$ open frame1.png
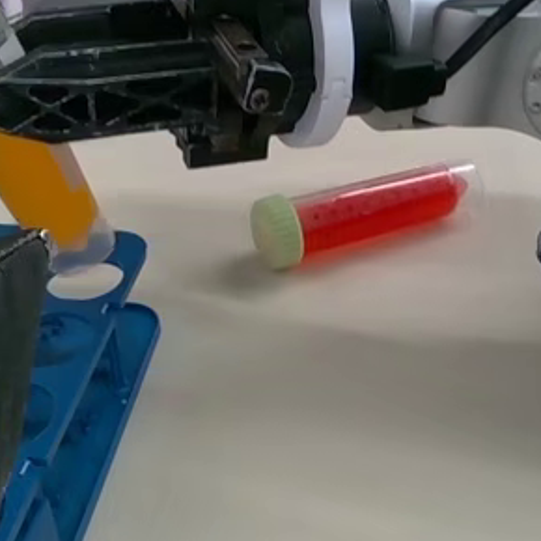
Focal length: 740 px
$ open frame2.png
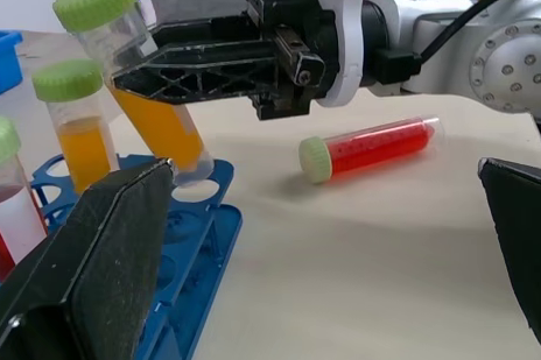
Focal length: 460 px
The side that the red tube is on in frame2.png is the right.
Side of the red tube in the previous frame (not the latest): right.
